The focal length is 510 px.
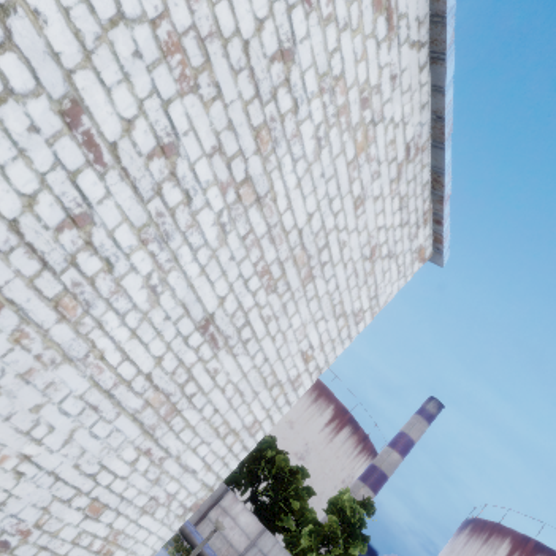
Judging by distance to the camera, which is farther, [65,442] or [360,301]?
[360,301]

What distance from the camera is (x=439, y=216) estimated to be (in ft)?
37.1

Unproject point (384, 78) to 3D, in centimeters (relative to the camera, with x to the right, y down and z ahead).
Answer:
(161, -308, 804)

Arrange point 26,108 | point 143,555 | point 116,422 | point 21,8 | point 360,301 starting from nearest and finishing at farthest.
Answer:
point 21,8, point 26,108, point 116,422, point 143,555, point 360,301

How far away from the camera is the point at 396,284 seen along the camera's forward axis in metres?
11.8

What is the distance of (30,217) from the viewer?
489 centimetres

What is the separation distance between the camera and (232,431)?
374 inches

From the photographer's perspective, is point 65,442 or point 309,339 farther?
point 309,339

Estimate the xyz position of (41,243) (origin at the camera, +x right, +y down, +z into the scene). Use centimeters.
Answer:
(-246, -36, 509)

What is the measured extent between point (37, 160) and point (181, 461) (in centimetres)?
597

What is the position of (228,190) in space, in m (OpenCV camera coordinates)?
(-0.67, -1.15, 6.70)

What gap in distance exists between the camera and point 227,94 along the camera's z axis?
5992 millimetres

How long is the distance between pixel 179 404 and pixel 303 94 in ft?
16.4

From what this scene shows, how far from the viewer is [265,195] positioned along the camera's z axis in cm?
726

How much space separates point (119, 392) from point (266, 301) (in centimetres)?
281

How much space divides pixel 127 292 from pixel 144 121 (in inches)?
82.5

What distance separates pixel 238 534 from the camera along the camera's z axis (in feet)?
85.2

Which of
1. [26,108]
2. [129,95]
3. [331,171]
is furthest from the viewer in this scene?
[331,171]

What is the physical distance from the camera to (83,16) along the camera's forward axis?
4.45 m

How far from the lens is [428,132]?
9.75 meters

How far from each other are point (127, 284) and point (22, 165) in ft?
6.51

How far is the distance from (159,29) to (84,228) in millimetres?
2189

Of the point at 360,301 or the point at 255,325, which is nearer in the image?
the point at 255,325
